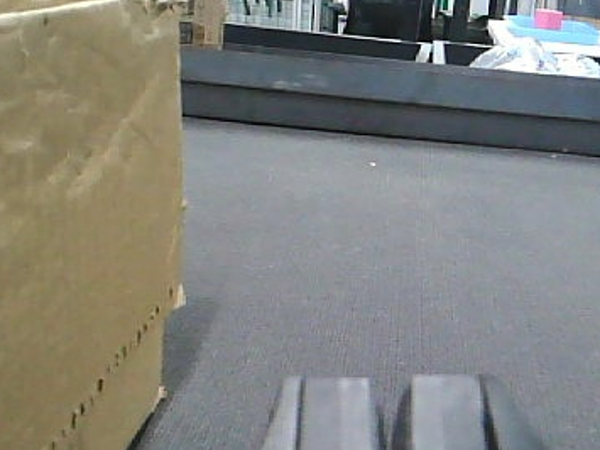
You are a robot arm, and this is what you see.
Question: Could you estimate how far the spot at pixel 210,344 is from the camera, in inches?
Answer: 19.3 in

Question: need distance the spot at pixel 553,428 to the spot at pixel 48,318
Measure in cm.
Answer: 27.3 cm

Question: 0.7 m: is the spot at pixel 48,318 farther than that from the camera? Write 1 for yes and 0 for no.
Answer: 0

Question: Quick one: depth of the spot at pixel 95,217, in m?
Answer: 0.305 m

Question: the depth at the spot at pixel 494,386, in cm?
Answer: 10.6 cm

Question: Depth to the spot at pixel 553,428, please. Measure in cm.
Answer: 42.7 cm

